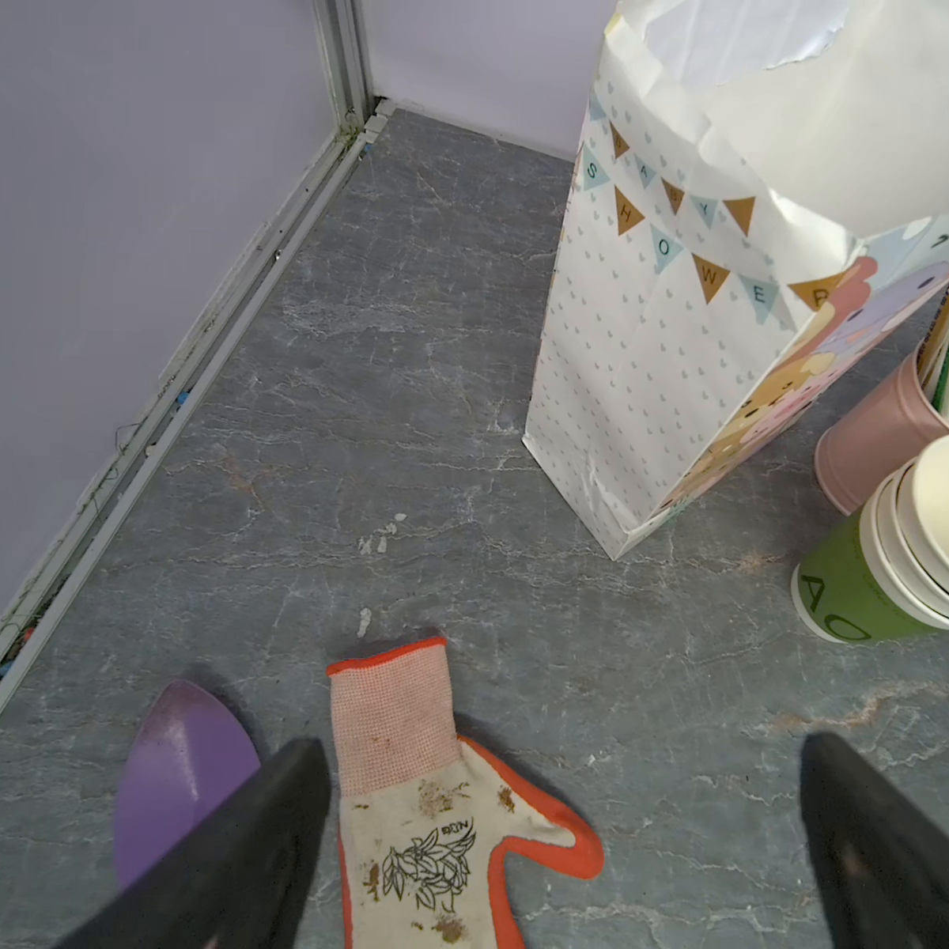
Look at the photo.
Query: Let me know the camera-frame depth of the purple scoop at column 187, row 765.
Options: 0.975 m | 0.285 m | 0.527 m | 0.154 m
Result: 0.285 m
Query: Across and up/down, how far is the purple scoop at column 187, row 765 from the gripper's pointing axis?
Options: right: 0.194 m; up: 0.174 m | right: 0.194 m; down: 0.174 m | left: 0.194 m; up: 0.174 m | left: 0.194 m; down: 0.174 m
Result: left: 0.194 m; down: 0.174 m
